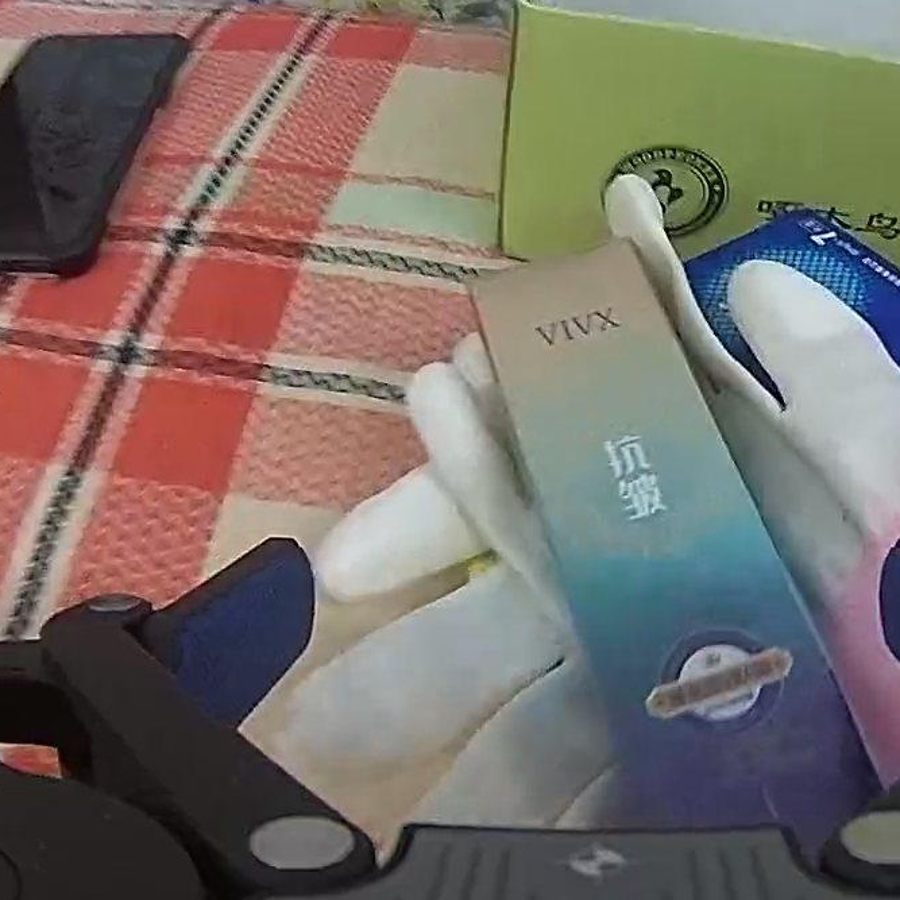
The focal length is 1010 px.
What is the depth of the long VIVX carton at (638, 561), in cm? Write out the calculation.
Physical size ~ 3.8 cm
Edges: (558, 585), (764, 525)
Size in the image = sqrt((764 - 558)**2 + (585 - 525)**2) = 215 px
Depth = focal length * physical size / size in the image = 1010 * 3.8 / 215 = 17.9 cm
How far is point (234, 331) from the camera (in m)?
0.267
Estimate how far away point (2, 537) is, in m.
0.207
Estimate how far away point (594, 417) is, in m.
0.190
